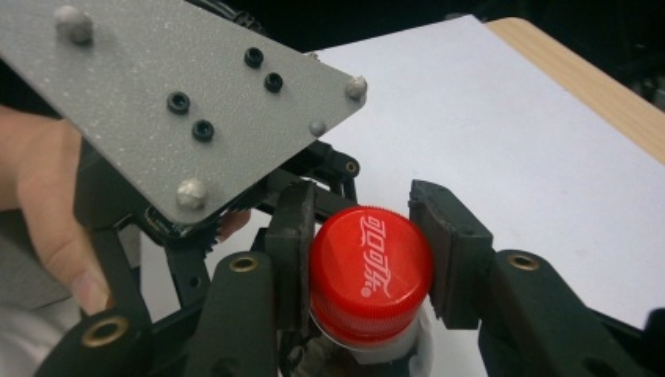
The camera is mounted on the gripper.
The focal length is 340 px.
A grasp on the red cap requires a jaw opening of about 3 cm.
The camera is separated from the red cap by 8 cm.
